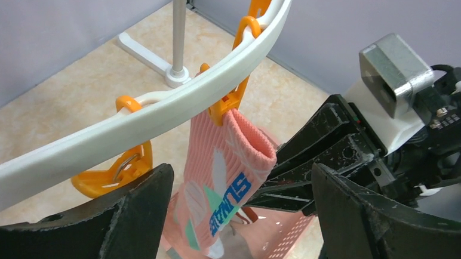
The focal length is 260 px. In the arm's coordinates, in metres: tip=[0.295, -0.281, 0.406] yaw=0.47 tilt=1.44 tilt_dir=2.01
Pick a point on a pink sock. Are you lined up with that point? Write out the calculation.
Pink sock: at (211, 190)
Going straight down, the gripper lands at: (195, 258)
Error right in the picture ≈ -0.011 m, ignoring height (the point only appears right of the landing spot because of the viewpoint)
Error up in the picture ≈ 0.009 m
Picture right, in the arm's axes = (cos(yaw), sin(yaw)) = (cos(0.47), sin(0.47)) = (0.892, 0.453)
Picture up, in the arm's axes = (-sin(yaw), cos(yaw)) = (-0.453, 0.892)
Move = error right × picture right + error up × picture up = -0.011 × (0.892, 0.453) + 0.009 × (-0.453, 0.892) = (-0.014, 0.003) m
New position = tip + move = (0.295, -0.281) + (-0.014, 0.003) = (0.281, -0.278) m
Distance to move = √((-0.014)² + 0.003²) = 0.014 m
Lined up (within 0.02 m)? 0.014 < 0.02, so yes
